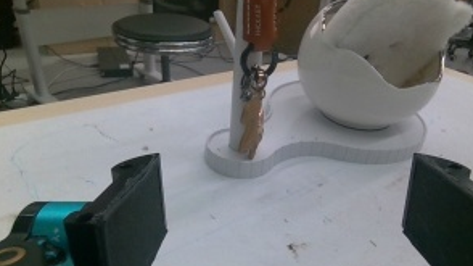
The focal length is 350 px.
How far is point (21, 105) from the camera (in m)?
1.587
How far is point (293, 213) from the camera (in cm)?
25.2
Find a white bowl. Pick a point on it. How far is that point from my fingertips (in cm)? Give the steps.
Where the fingertips would meet: at (284, 195), depth ≈ 11.4 cm
White bowl: at (348, 89), depth ≈ 30.2 cm
Ahead = object depth - fingertip depth = 30.2 - 11.4 = 18.8 cm
Right of the fingertips ≈ 7.2 cm
Down from the fingertips ≈ -7.9 cm
Total distance = √(ahead² + right² + down²) = √(18.8² + 7.2² + (-7.9)²) = 21.6 cm
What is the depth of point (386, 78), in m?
0.338
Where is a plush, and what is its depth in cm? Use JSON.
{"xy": [394, 23], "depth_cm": 27.3}
